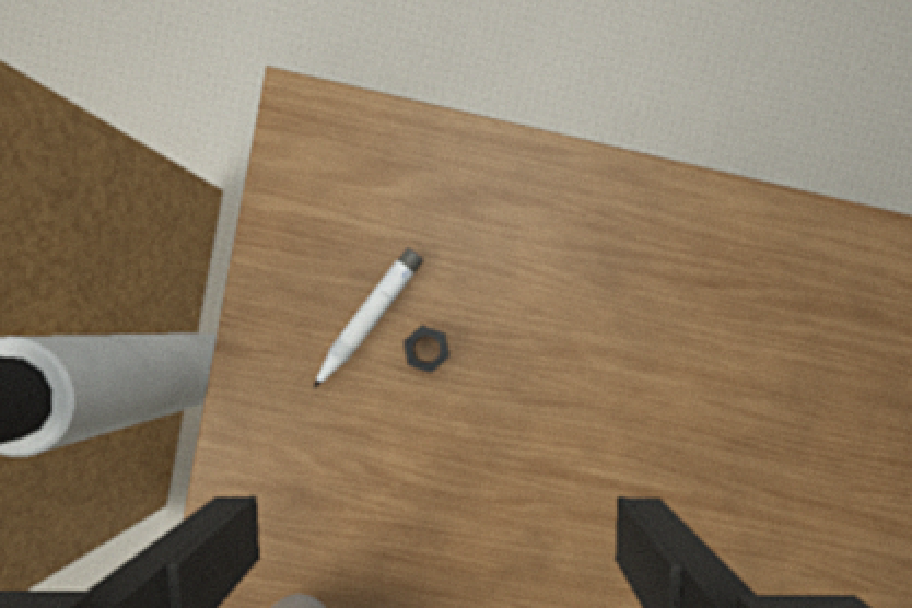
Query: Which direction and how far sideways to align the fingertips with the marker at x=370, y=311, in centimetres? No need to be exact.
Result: 7 centimetres to the left
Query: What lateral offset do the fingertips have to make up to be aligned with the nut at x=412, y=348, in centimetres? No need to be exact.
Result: 3 centimetres to the left
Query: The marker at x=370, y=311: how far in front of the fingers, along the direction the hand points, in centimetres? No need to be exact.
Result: around 25 centimetres
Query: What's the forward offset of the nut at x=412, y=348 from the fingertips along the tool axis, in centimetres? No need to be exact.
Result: around 24 centimetres
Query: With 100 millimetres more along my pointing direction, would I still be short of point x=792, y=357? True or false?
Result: true
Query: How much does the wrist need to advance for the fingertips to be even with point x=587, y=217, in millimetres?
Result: around 268 millimetres
